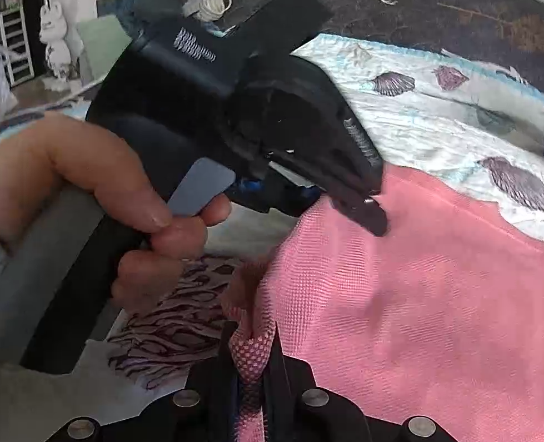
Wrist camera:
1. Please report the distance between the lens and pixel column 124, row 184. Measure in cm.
~10.3 centimetres
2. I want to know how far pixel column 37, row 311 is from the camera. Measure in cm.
~9.2 centimetres
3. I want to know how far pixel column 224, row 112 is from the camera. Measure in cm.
~10.9 centimetres
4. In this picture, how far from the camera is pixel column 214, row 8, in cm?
~95.5 centimetres
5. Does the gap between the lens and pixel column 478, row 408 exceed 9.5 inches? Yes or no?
No
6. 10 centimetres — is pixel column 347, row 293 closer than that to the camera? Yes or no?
No
